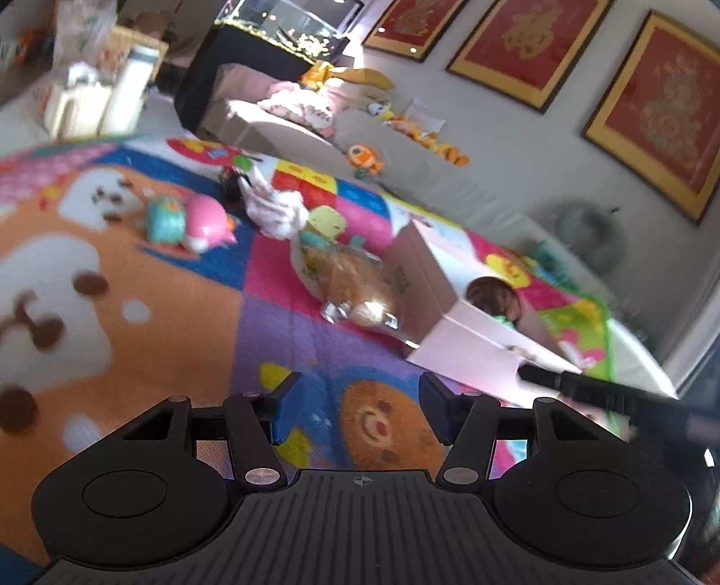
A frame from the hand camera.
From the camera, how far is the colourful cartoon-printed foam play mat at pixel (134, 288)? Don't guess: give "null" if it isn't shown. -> 6.2 in
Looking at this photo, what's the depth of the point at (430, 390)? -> 4.6 in
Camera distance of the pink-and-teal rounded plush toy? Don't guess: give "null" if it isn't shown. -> 7.9 in
